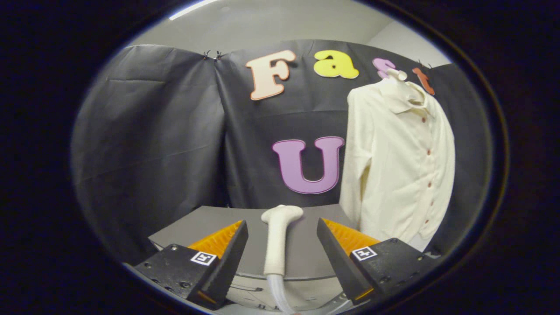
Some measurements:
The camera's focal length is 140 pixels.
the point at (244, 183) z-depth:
66 cm.
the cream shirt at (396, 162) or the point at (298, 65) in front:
The cream shirt at (396, 162).
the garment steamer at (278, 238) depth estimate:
22 cm.
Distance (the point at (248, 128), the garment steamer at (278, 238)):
56 cm.
